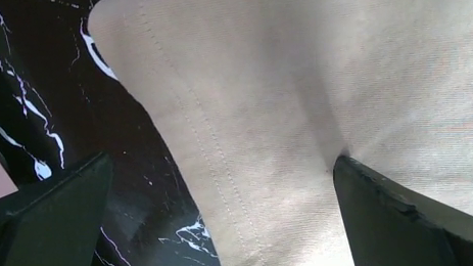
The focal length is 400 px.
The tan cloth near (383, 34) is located 7 cm from the end effector's fingertips.
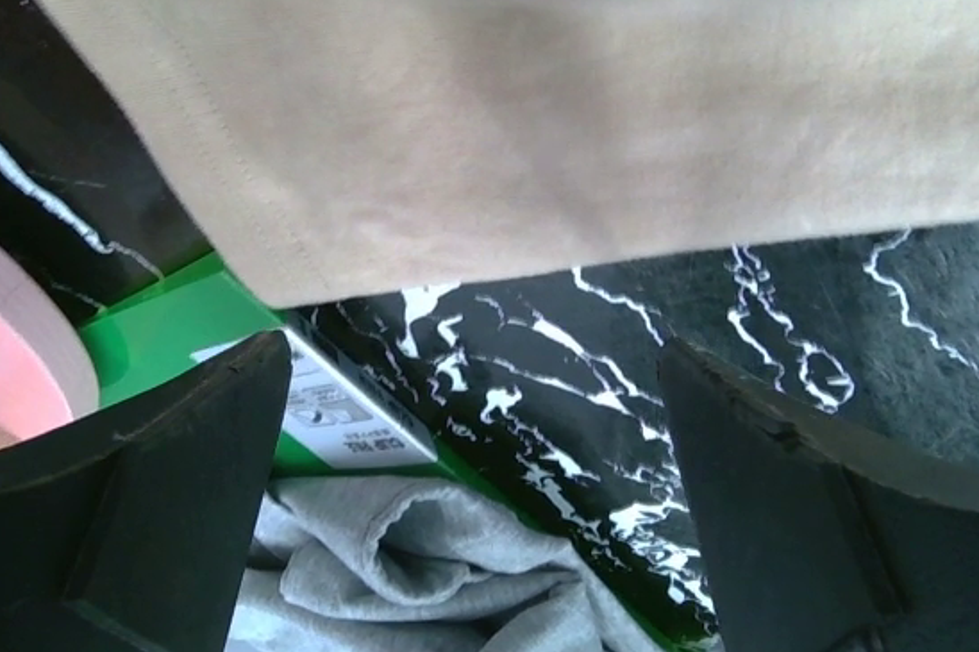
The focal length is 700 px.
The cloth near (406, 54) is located 6 cm from the end effector's fingertips.
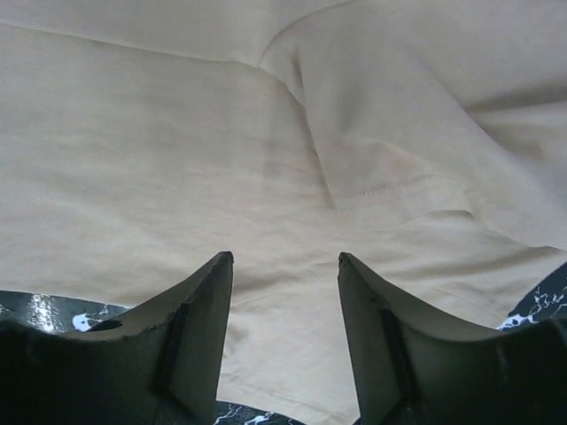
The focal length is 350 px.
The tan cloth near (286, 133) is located 7 cm from the end effector's fingertips.
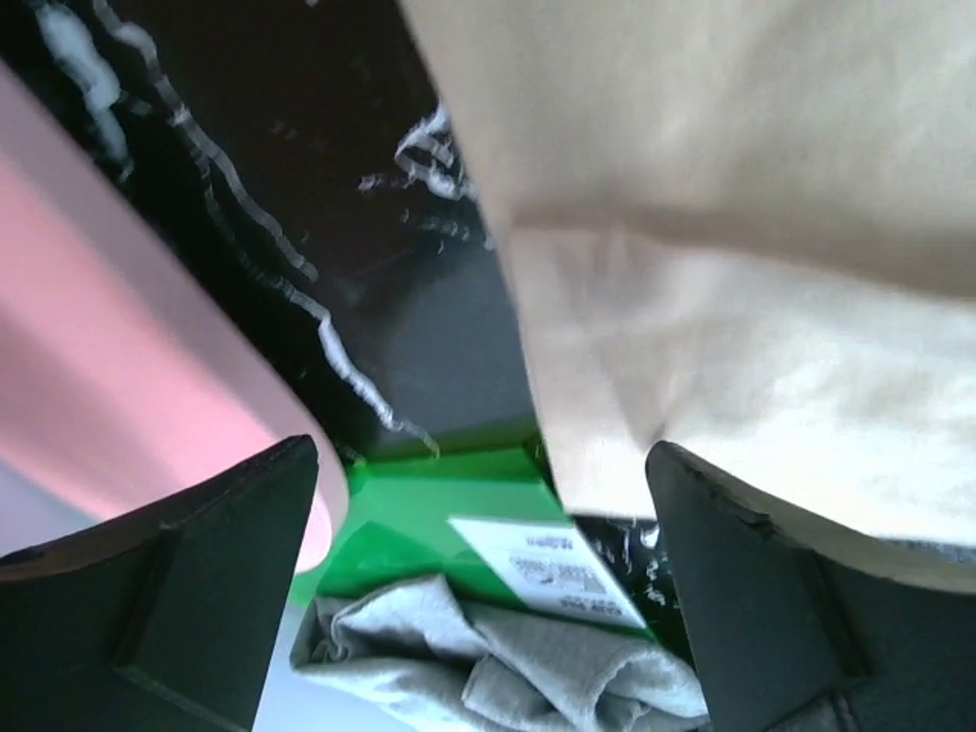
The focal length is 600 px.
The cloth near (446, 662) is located 21 cm from the end effector's fingertips.
